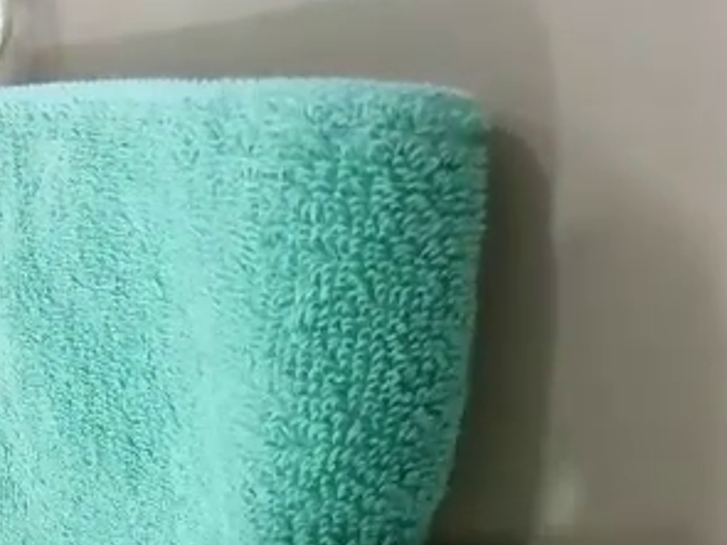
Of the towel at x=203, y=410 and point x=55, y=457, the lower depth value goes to the towel at x=203, y=410.
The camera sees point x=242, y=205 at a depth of 0.120 m.
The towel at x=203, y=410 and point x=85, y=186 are 0.048 m apart.
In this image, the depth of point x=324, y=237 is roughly 0.114 m.
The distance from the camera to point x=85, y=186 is 0.155 m.
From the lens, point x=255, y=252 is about 0.119 m away.
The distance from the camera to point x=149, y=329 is 0.148 m.
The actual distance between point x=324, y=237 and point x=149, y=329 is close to 0.049 m.
